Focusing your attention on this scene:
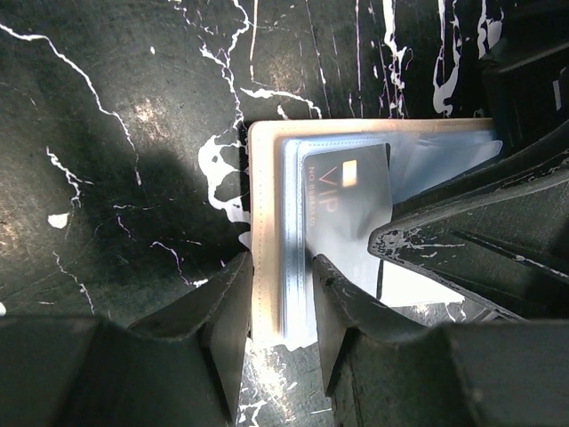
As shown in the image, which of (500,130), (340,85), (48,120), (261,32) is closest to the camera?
(48,120)

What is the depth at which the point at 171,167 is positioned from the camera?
12.6 cm

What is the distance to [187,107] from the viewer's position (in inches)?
4.86

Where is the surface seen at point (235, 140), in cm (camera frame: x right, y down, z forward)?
(-2.0, -3.0, 13.5)

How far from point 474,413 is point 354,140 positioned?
13.1cm

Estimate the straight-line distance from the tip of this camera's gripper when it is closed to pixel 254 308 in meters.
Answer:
0.024

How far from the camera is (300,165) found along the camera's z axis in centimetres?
14.2

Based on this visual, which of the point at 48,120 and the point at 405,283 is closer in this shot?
the point at 48,120

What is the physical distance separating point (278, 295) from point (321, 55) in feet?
0.344

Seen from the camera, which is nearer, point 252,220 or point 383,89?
point 252,220

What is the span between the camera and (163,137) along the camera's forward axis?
122 mm

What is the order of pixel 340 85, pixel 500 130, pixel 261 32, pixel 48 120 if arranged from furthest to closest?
pixel 500 130 > pixel 340 85 > pixel 261 32 > pixel 48 120

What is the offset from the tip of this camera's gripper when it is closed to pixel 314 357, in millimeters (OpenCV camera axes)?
(18, 58, 42)

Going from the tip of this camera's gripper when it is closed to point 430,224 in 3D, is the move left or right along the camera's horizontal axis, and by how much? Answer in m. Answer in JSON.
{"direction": "right", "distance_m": 0.061}

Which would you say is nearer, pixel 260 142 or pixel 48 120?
pixel 48 120

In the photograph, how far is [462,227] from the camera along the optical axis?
13.7 cm

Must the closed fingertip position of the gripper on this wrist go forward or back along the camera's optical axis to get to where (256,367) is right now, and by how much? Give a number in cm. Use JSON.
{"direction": "forward", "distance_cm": 2.3}

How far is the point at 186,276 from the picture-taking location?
0.461 ft

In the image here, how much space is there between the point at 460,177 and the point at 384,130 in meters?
0.041

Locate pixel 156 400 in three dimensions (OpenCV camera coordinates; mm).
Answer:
(-20, 28, 53)

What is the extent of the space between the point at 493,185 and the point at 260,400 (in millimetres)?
151

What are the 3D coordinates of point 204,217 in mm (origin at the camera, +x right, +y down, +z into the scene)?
(-32, 0, 138)

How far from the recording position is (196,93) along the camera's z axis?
0.406ft

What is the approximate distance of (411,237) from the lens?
5.74 inches

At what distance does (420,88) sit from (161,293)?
158 mm

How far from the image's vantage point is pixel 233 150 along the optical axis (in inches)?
5.36

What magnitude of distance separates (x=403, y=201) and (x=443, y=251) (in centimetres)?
3.7
